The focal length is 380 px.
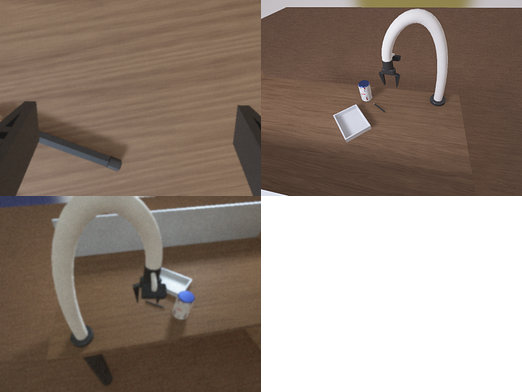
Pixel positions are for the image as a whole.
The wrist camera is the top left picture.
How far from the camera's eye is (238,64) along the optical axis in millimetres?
260

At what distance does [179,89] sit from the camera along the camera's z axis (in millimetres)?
267

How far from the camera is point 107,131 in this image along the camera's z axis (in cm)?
27.9

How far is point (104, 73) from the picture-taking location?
0.260 m

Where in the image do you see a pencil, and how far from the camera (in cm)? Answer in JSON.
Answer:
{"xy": [73, 148], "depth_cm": 27.5}

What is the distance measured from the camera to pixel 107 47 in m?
0.252

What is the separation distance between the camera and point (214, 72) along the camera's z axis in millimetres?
262
